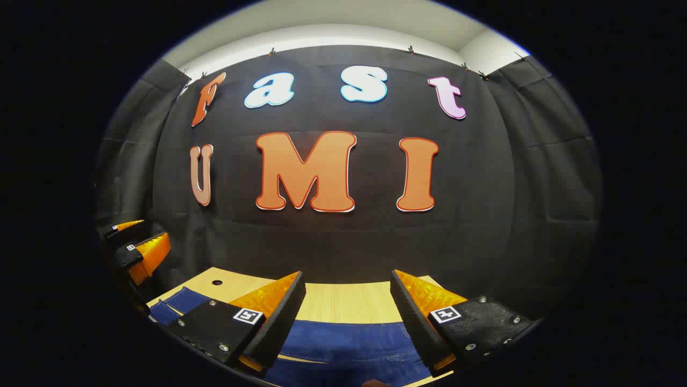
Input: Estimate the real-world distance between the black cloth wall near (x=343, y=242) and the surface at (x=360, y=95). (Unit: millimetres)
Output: 637 millimetres
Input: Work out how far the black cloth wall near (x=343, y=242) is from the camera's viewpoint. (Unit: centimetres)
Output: 61.0 centimetres
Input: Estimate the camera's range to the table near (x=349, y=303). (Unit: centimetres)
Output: 50.9 centimetres
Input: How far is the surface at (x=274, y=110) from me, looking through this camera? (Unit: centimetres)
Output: 53.8 centimetres
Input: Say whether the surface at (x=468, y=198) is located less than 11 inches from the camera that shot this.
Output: nope
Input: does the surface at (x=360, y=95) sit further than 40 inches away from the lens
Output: nope
